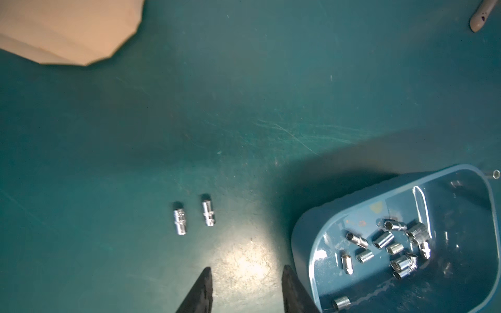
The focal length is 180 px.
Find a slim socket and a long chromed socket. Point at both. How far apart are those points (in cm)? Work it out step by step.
Slim socket: at (395, 248), depth ≈ 24.6 cm
Long chromed socket: at (361, 241), depth ≈ 23.4 cm
Difference across the image ≈ 5.8 cm
Depth difference = 24.6 - 23.4 = 1.2 cm
Total distance = sqrt(difference across the image^2 + depth difference^2) = sqrt(5.8^2 + 1.2^2) = 5.9 cm
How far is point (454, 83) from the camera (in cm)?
27.0
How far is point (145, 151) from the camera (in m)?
0.185
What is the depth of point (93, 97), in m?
0.174
